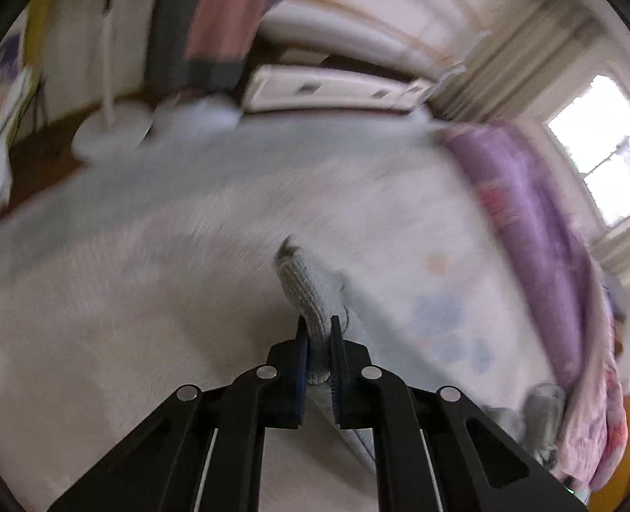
**What's the distance from my viewpoint to point (361, 420)?
[a] 3.4 cm
[b] 1.8 cm
[c] 1.0 cm
[d] 6.4 cm**
d

**Who's closer to the camera, point (470, 378) or point (397, 430)?
[a] point (470, 378)
[b] point (397, 430)**
b

**Point (540, 295): less than 28 cm from camera?
[a] Yes
[b] No**
b

**Please tell me the depth of point (131, 397) as seen from the camera.
[a] 6.7 cm
[b] 9.8 cm
[c] 4.6 cm
[d] 14.4 cm**
d

**How long would a straight line from point (397, 430) to point (470, 378) be?
[a] 71.7 cm
[b] 7.9 cm
[c] 16.4 cm
[d] 34.3 cm**
d

**Is the camera closer to point (458, 417) than to point (128, 399)?
[a] No
[b] Yes**
b

